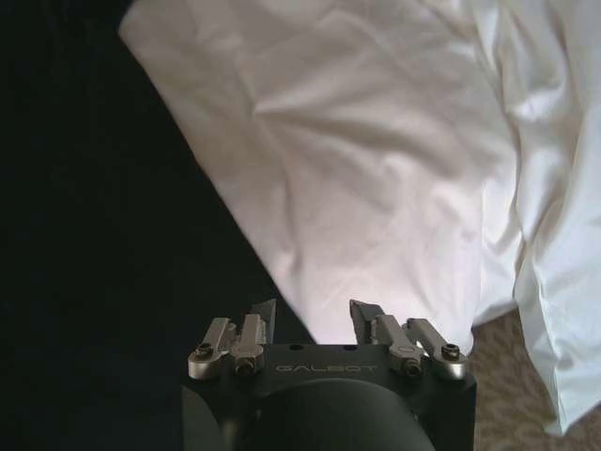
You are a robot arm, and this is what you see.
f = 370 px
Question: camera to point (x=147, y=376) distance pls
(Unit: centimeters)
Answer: 31.0 cm.

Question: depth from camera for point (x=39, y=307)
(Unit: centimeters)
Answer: 31.9 cm.

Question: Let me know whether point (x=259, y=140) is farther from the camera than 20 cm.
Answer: Yes.

